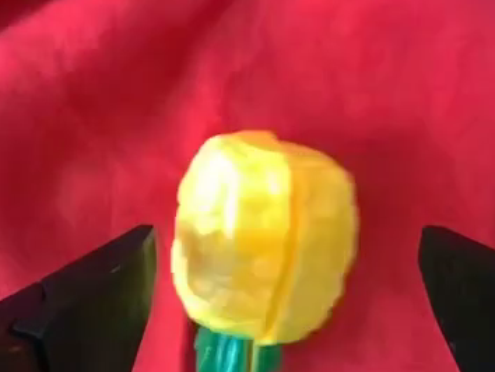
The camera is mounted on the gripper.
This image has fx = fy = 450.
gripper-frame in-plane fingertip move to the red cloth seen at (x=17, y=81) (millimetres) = left: 77 / up: 36
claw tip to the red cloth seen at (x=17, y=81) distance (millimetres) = 90
